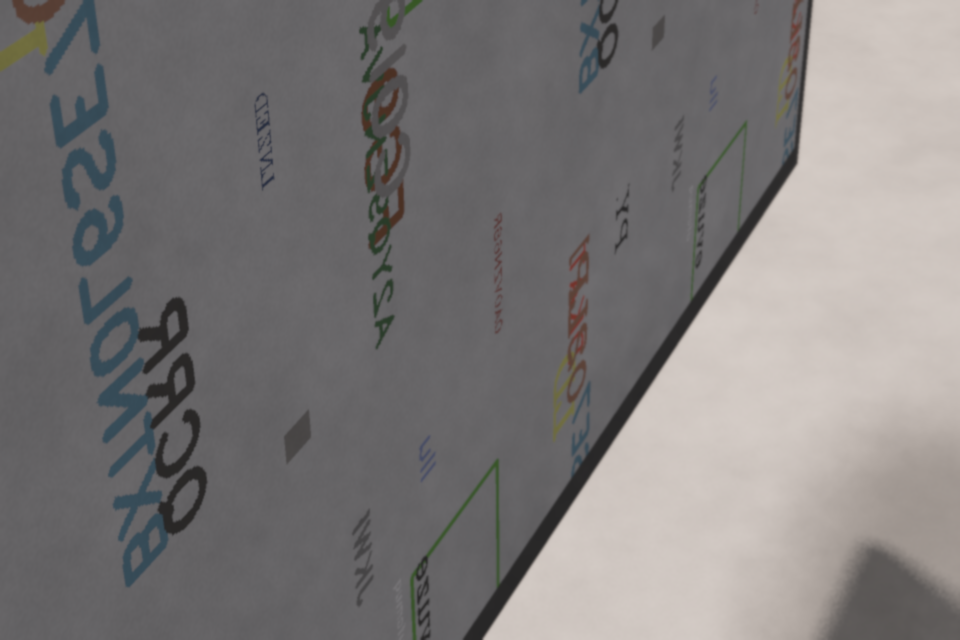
What is the depth value of the point at (x=167, y=203) in cm? Answer: 27.4
Who is nearer to the camera, the point at (x=810, y=473) or the point at (x=530, y=543)? Answer: point at (x=530, y=543)
Taking depth into account, what's the distance between the point at (x=361, y=580) and the point at (x=810, y=473) in cm? Answer: 37.4
The point at (x=219, y=84) closer than 12 centimetres to the lens? Answer: Nope
delta depth the point at (x=547, y=548) vs the point at (x=539, y=509) in cm? Answer: 21.2
What's the straight distance from the point at (x=167, y=203) over to the point at (x=539, y=509) in cm? Answer: 21.5
how far the point at (x=547, y=548) from the point at (x=530, y=543)
Answer in cm. Answer: 21.2
Could you estimate how far the point at (x=361, y=580) is from the camera in cm? Answer: 37.5
